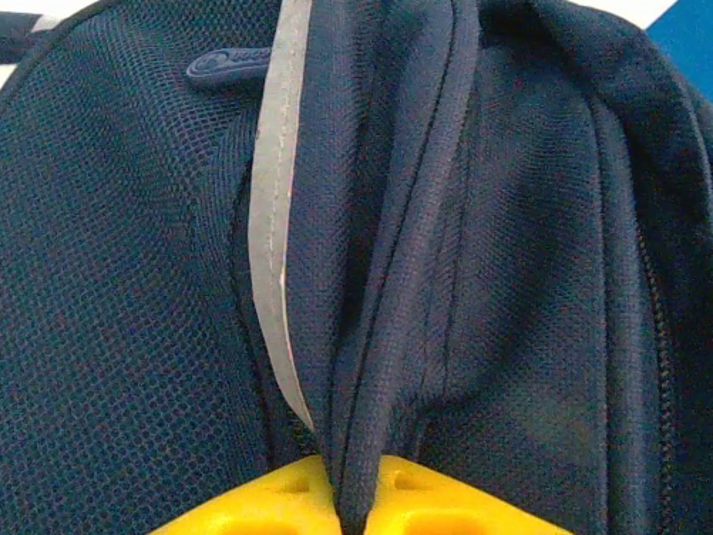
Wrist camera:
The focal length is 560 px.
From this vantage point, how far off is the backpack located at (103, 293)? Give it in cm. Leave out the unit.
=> 12.3
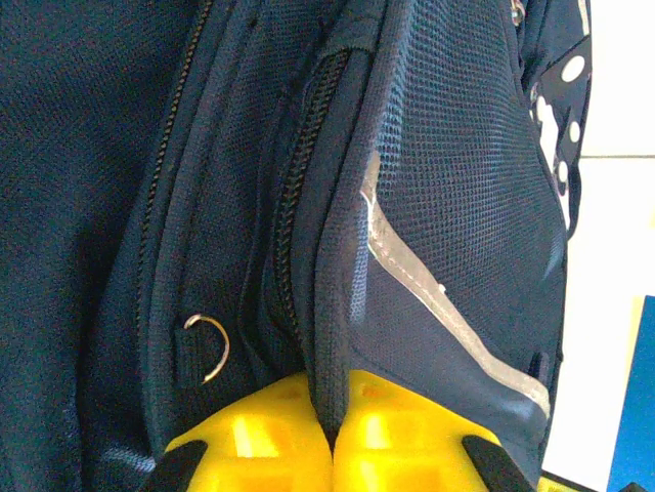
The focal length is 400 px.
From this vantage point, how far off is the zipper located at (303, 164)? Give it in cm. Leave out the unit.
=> 7.9
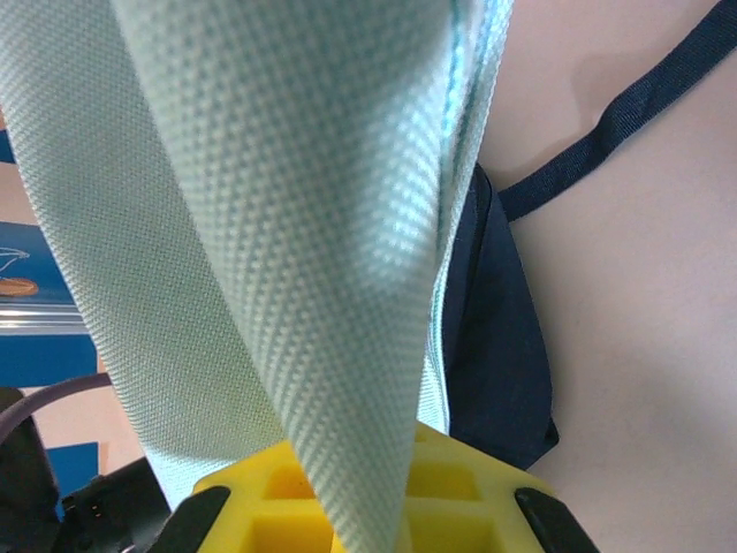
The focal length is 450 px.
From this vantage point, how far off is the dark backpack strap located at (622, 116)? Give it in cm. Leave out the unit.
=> 25.7
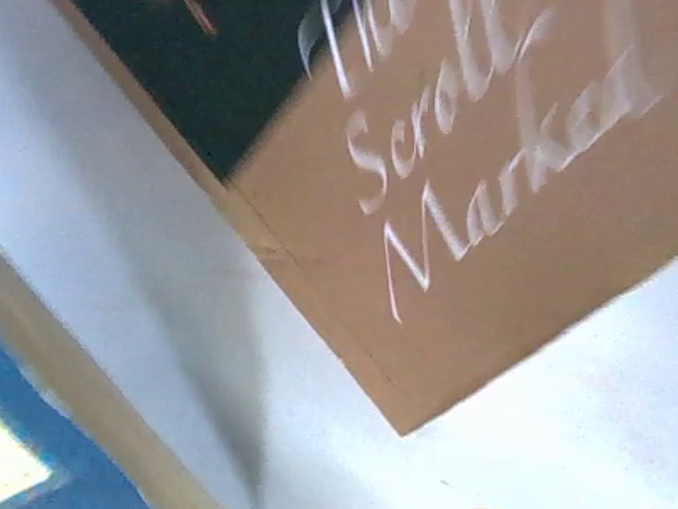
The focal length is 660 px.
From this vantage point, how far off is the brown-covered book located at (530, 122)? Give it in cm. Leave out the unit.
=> 10.6
